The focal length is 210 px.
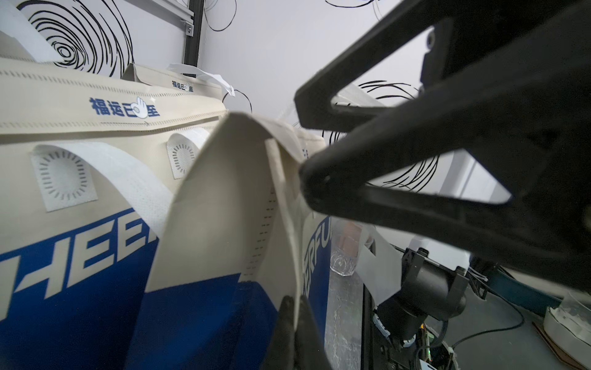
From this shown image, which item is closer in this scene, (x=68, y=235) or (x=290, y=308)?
(x=290, y=308)

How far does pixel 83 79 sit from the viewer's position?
0.128 m

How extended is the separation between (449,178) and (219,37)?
739 millimetres

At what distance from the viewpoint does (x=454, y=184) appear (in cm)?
28.8

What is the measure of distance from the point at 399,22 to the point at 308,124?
4.5 cm

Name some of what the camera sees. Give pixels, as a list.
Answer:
- clear glass (345,253)
- takeout bag (223,208)

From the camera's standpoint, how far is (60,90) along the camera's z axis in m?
0.116

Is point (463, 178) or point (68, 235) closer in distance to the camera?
point (68, 235)

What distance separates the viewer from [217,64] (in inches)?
27.21

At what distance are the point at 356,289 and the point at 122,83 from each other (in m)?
0.461

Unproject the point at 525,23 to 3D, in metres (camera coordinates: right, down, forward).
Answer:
(0.074, -0.049, 0.066)

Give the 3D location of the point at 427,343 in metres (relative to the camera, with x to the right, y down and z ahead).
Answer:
(0.231, 0.252, 0.355)

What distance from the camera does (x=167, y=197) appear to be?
0.133 m

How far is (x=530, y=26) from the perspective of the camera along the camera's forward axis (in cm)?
6.5

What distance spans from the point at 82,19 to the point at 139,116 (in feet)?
1.773

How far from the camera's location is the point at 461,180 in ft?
0.927

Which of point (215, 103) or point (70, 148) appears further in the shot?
point (215, 103)

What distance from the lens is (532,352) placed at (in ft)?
1.344
